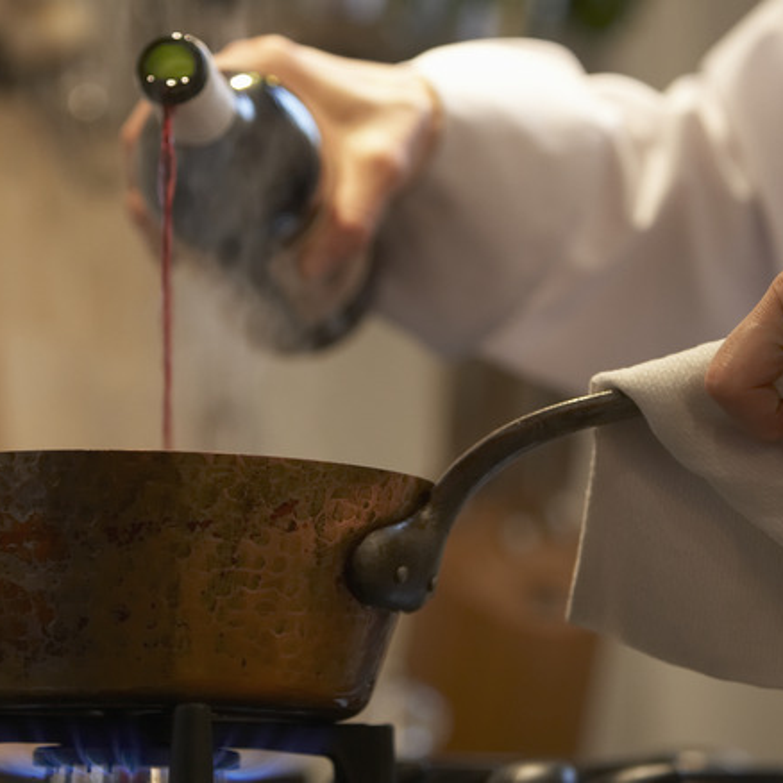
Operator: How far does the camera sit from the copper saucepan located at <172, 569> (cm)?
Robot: 80.0 cm
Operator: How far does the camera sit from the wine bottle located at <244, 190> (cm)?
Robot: 102.1 cm
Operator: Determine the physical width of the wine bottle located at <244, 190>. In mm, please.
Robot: 70 mm
